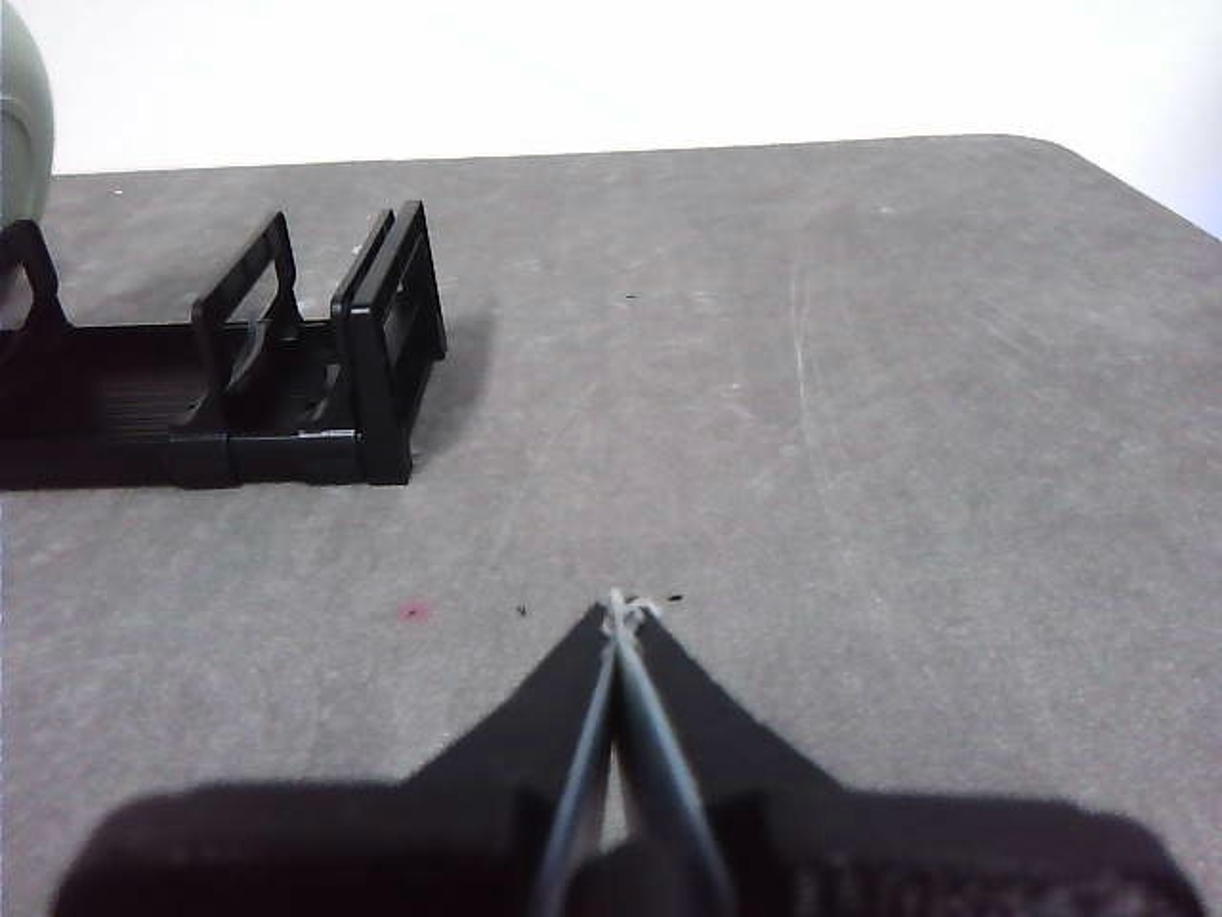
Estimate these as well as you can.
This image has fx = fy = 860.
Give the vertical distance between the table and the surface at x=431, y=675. It's 0.0 centimetres up.
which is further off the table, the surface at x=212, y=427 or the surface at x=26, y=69 The surface at x=26, y=69 is higher.
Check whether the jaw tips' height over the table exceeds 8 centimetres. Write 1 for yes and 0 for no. 1.
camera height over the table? The camera is at 21.0 centimetres.
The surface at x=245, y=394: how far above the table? Its height is 2.0 centimetres.
